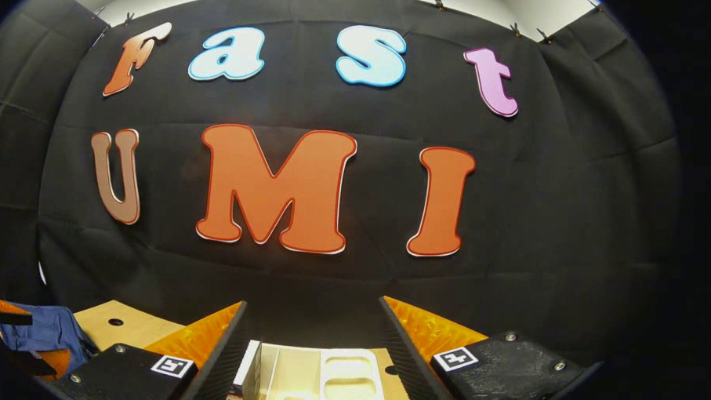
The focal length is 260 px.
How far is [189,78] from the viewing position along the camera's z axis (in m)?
0.499

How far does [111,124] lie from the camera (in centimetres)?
45.3

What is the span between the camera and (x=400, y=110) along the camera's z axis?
22.63 inches

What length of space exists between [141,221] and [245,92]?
1.652 feet

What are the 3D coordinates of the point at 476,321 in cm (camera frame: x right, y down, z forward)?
(41.4, 44.2, 66.1)

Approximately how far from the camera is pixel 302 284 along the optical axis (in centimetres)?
58.3

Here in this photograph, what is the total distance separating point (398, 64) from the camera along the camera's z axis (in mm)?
583

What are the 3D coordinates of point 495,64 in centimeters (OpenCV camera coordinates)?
(50.6, -49.4, 63.3)

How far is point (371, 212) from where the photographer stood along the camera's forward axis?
22.66 inches

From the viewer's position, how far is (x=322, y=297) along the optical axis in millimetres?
594

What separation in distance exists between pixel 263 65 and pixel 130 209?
0.584m

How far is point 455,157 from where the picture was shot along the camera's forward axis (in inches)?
23.35

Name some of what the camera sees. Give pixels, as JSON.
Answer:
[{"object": "bookshelf", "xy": [352, 393]}]

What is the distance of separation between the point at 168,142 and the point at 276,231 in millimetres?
392

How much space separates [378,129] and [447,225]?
1.034 feet
